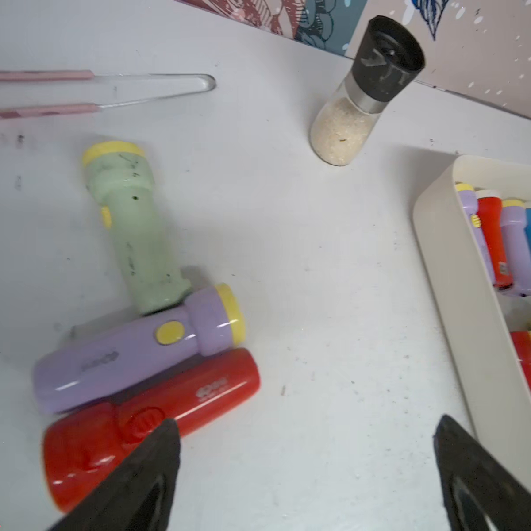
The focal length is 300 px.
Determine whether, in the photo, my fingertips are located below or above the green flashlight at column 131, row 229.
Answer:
below
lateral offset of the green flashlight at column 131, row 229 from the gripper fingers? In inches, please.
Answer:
left: 4.8 in
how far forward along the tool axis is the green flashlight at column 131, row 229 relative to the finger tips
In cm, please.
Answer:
13.4 cm
